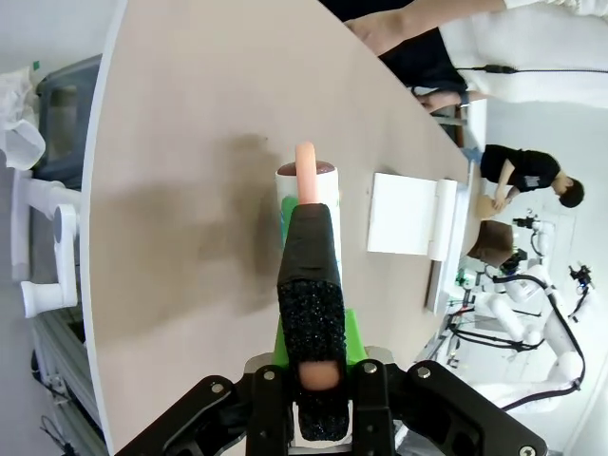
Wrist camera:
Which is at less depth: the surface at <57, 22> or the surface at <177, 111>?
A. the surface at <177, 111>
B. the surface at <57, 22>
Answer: A.
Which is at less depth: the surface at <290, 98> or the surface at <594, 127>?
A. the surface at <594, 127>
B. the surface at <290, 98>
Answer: B.
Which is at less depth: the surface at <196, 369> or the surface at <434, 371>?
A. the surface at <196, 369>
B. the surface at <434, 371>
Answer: B.
